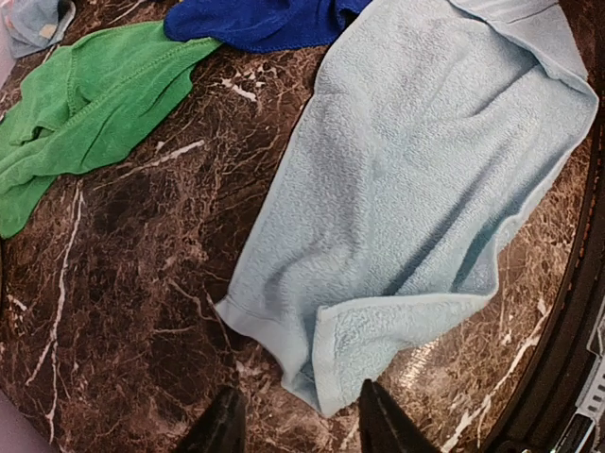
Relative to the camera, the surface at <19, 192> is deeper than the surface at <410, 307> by 7.2 cm.
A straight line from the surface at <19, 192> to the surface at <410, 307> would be 37.2 cm long.
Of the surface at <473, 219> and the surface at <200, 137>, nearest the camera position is the surface at <473, 219>.
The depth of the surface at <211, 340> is 22.9 cm.
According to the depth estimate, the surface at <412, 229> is 22.3 cm from the camera.
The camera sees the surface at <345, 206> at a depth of 22.4 cm.
